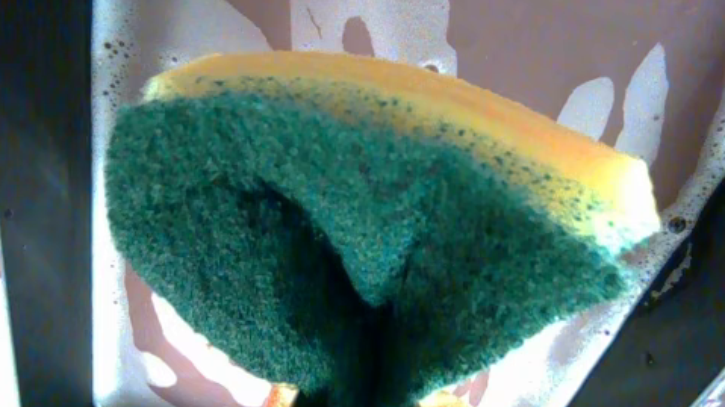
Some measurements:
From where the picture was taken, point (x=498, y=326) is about 69 mm away.
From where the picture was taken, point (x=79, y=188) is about 146 mm away.
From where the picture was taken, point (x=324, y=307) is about 78 mm away.
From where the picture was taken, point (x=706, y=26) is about 124 mm away.
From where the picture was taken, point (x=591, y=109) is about 136 mm away.
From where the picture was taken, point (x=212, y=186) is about 72 mm away.
